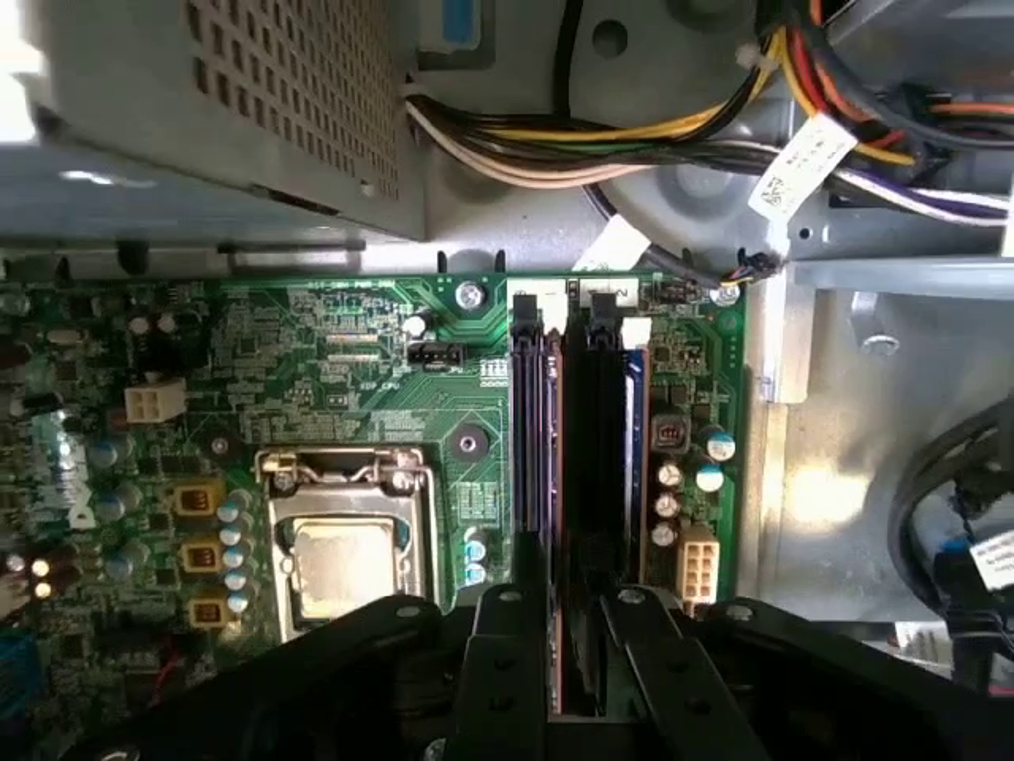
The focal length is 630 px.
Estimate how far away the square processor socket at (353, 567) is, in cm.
19.7
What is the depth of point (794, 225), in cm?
17.8
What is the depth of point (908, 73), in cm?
14.9
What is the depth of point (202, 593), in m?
0.194
